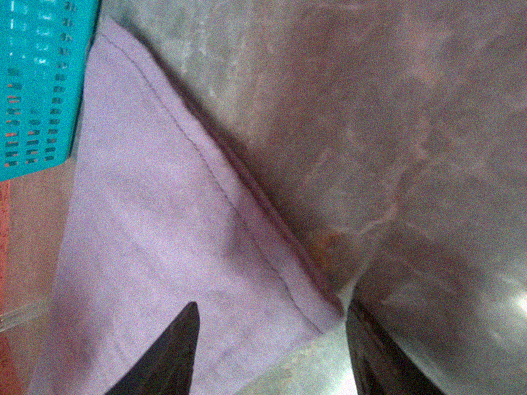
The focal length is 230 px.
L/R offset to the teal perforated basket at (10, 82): 19 cm to the left
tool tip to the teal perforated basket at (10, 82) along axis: 12 cm
